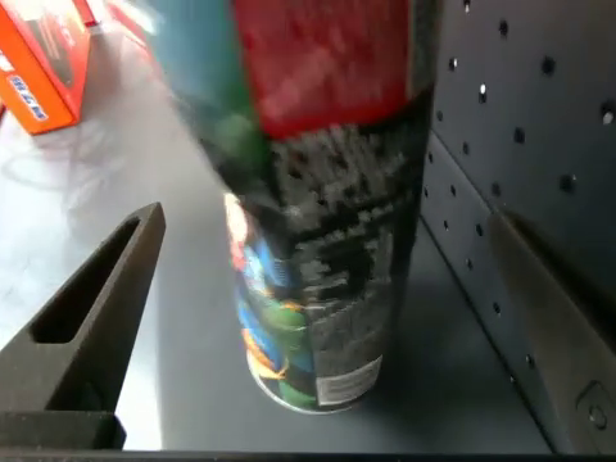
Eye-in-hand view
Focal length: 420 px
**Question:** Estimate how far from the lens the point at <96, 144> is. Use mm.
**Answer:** 313

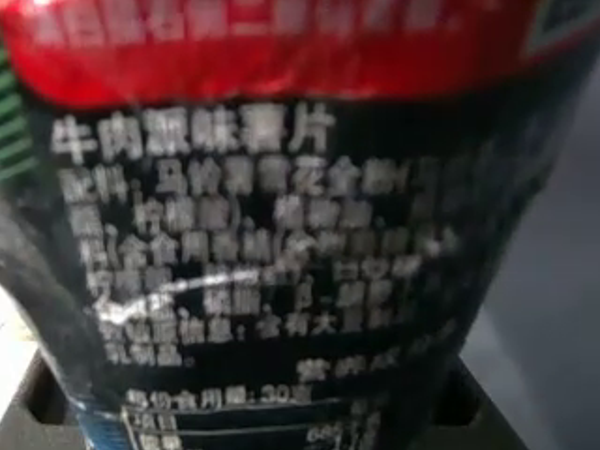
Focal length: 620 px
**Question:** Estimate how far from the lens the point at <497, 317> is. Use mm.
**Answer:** 237

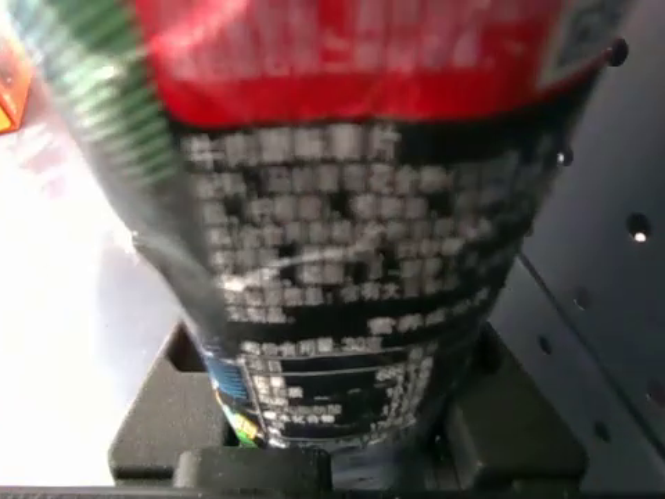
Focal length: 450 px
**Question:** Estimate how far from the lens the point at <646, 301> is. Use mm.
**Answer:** 103

